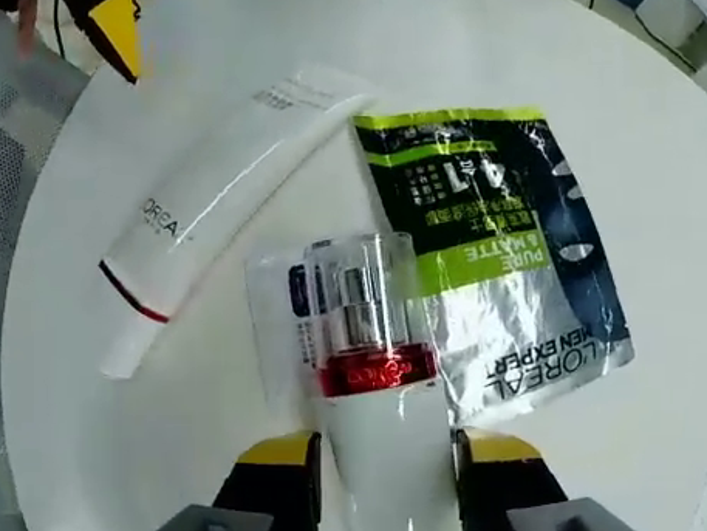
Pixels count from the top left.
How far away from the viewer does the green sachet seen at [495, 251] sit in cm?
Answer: 14.0
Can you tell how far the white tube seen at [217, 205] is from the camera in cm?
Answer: 12.7
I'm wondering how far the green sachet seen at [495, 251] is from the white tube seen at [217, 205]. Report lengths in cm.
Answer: 12.4
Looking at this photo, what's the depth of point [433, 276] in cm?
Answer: 13.8
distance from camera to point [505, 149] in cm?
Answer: 15.6
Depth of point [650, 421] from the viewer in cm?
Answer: 11.8
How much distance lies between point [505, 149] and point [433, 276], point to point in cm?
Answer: 8.5
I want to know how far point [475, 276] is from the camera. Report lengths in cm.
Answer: 13.7
